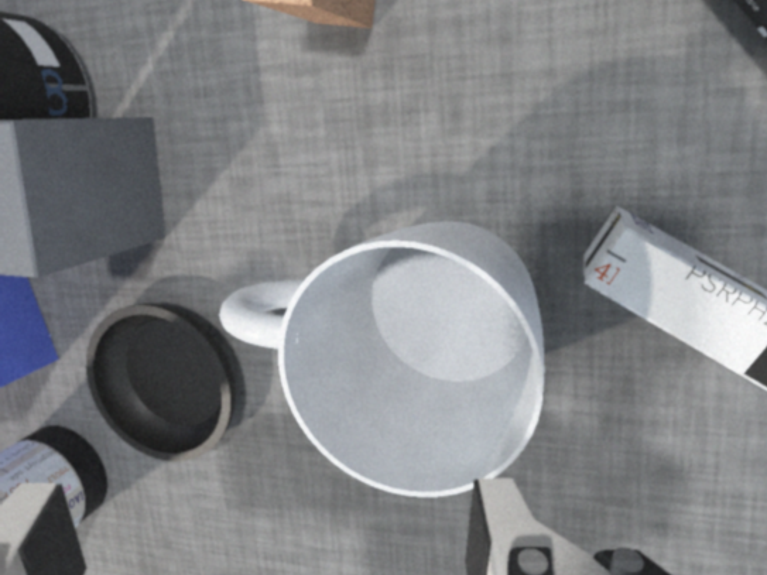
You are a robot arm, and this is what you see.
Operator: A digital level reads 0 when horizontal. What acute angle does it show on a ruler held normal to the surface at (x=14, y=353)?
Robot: About 0 degrees
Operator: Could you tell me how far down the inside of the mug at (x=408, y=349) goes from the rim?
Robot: About 6.3 centimeters
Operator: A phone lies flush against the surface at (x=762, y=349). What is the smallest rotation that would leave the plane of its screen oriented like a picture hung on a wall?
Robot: About 90 degrees
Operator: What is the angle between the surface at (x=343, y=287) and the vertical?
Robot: About 6 degrees
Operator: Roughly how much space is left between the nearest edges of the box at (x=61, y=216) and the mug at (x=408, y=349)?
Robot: About 5.4 centimeters
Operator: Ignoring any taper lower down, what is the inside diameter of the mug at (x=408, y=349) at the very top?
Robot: About 7.1 centimeters
